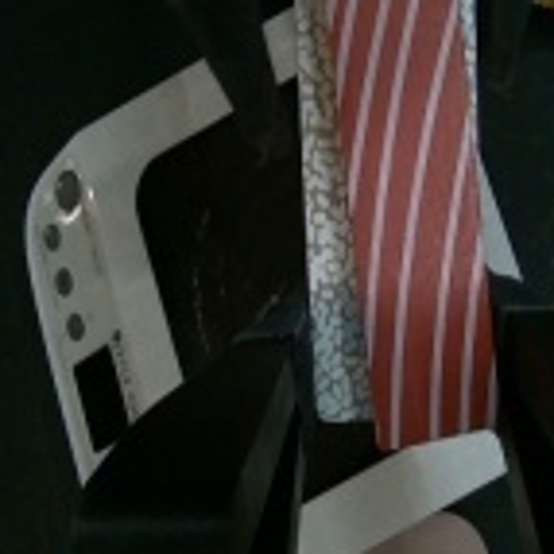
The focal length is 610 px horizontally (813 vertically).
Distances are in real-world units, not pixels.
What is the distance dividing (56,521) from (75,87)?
0.134 m

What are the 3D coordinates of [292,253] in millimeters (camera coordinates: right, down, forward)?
(6, -7, 237)

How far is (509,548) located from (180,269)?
152 mm

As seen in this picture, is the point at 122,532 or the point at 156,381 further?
the point at 156,381

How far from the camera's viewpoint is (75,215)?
9.74 inches

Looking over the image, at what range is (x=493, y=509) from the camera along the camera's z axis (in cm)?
23.2

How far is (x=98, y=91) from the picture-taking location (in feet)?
0.888

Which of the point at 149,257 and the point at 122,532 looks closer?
the point at 122,532

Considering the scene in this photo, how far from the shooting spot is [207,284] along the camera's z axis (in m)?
0.242

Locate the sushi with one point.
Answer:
(408,145)

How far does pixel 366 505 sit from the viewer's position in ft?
0.753

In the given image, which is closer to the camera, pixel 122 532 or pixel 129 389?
pixel 122 532

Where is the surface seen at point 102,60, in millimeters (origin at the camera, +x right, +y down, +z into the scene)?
(-74, -70, 272)

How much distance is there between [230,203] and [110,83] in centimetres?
7.2

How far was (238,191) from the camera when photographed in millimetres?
242

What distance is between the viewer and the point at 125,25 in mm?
271

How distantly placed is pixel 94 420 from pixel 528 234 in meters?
0.178

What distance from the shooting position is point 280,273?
23.8 centimetres
